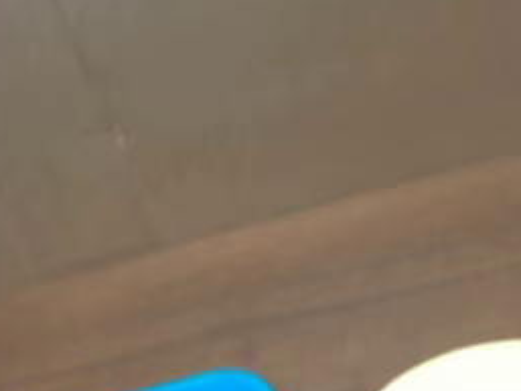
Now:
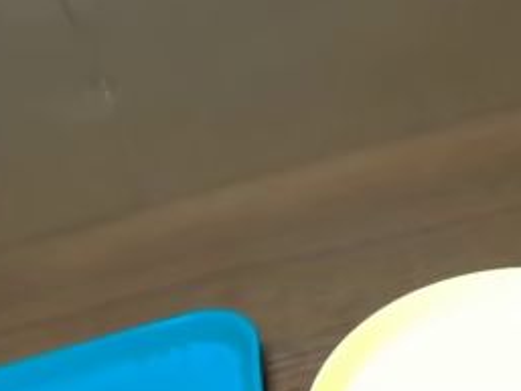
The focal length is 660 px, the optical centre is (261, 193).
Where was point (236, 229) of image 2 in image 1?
[247, 277]
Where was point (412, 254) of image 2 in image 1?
[421, 312]
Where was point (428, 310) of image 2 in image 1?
[439, 382]
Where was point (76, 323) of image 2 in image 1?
[94, 375]
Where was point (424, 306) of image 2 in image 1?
[435, 378]
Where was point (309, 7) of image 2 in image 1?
[316, 57]
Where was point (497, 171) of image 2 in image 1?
[502, 222]
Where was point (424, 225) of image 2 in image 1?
[432, 281]
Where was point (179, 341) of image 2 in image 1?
out of view
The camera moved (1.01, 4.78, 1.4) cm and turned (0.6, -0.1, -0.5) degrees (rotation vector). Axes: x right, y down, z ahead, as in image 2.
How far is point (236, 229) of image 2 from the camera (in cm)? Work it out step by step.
In image 1: (247, 277)
Lens distortion: small
Without the rotation = (247, 277) rotated by (-0.6, 0.1, 0.5) degrees = (247, 284)
Parallax in y = 284 - 229 = 55 px
Pixels from centre = 284 - 193 = 91 px
Depth = (focal length * move down - pixels from centre * move ahead) / parallax = (660 * 4.78 - 91 * 1.4) / 55 = (3154.8 - 127.4) / 55 = 3027.4 / 55 = 55.0 cm
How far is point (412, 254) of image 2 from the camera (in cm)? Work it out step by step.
In image 1: (421, 312)
Lens distortion: small
Without the rotation = (421, 312) rotated by (-0.6, 0.1, 0.5) degrees = (421, 321)
Parallax in y = 321 - 254 = 67 px
Pixels from centre = 321 - 193 = 128 px
Depth = (focal length * move down - pixels from centre * move ahead) / parallax = (660 * 4.78 - 128 * 1.4) / 67 = (3154.8 - 179.2) / 67 = 2975.6 / 67 = 44.4 cm
